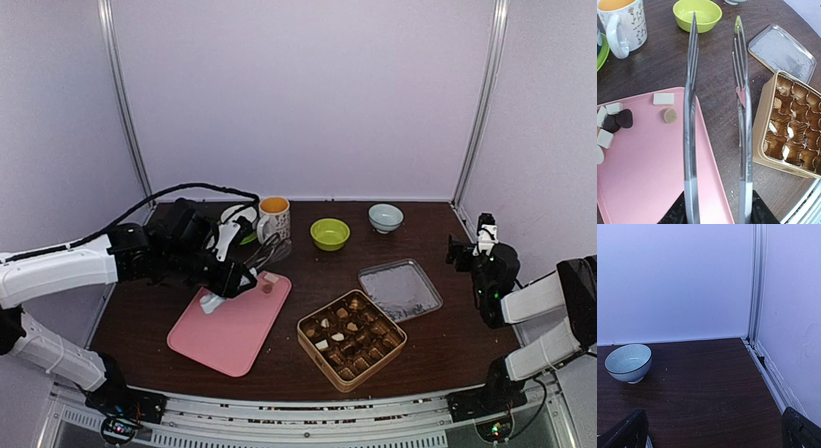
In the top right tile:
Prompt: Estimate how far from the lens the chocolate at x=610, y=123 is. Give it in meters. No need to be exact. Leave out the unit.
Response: 0.23

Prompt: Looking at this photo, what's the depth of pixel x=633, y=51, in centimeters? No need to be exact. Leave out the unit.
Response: 30

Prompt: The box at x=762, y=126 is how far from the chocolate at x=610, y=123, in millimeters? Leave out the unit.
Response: 259

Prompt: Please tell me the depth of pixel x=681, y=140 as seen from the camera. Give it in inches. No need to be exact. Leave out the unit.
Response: 10

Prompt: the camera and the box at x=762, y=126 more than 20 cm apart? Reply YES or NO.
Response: YES

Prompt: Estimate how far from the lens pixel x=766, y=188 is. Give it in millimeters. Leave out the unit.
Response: 262

